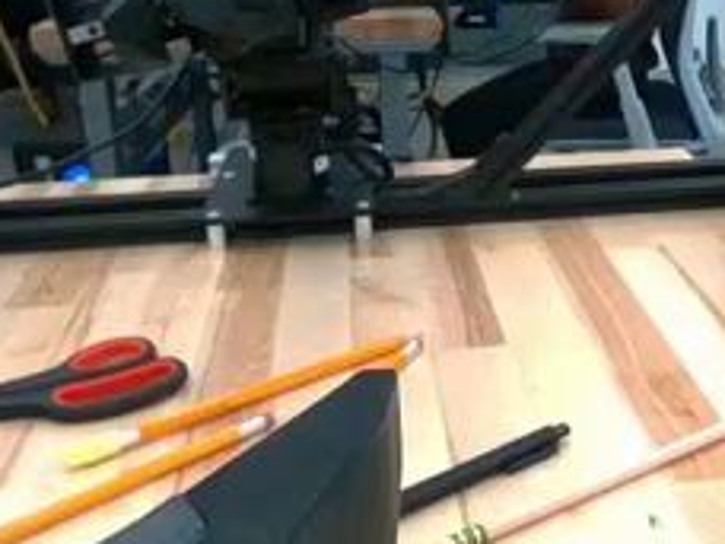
relative depth the spot at pixel <4, 1> wrt the spot at pixel <233, 4> = 313 centimetres
measured depth of the spot at pixel <313, 122> = 76 centimetres
viewer distance to the spot at pixel <268, 249> = 76 centimetres
depth reading for the spot at pixel <348, 303> = 66 centimetres
depth at the spot at pixel <360, 249> = 75 centimetres
lens-to-spot at pixel <437, 259> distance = 72 centimetres
